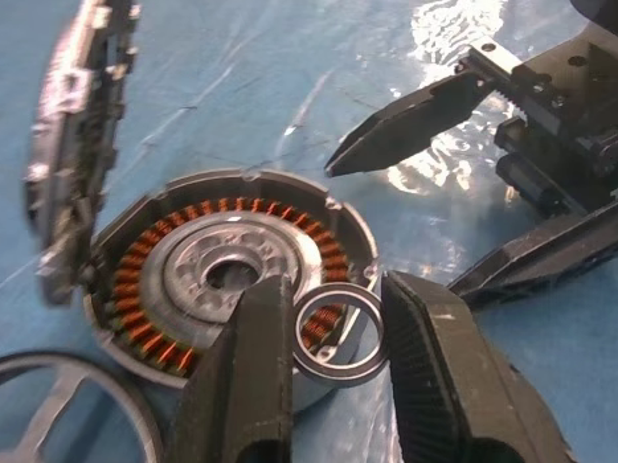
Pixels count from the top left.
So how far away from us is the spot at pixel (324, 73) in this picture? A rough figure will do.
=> 32 cm.
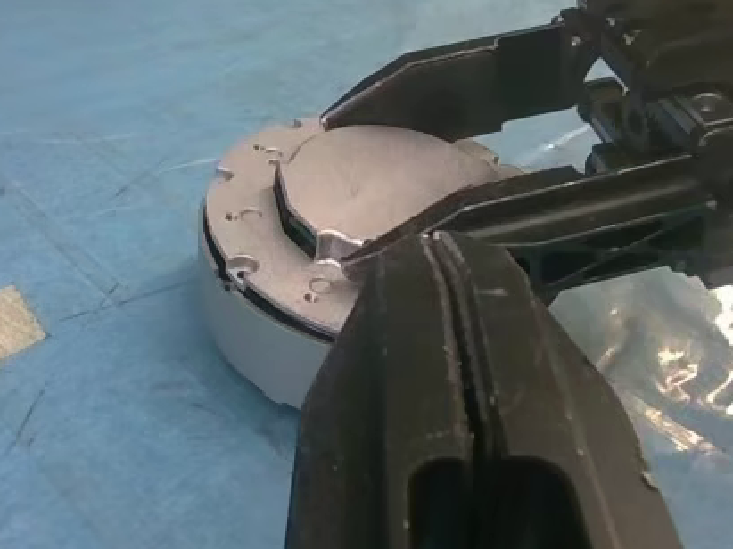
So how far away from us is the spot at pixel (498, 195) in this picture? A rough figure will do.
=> 14 cm.
